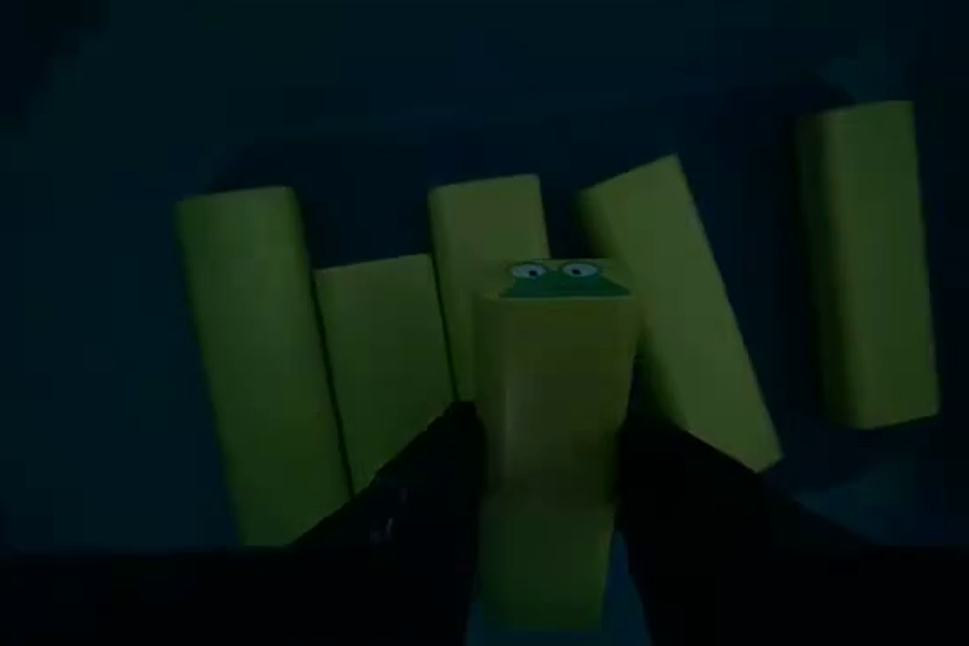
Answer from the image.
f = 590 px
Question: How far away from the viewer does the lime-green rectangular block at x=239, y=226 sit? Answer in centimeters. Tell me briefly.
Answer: Somewhere near 11.5cm.

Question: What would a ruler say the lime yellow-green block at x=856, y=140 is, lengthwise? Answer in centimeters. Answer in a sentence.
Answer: It's about 7.5cm long.

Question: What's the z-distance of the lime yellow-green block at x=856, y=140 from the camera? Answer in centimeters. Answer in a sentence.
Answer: I'd say 13.3cm.

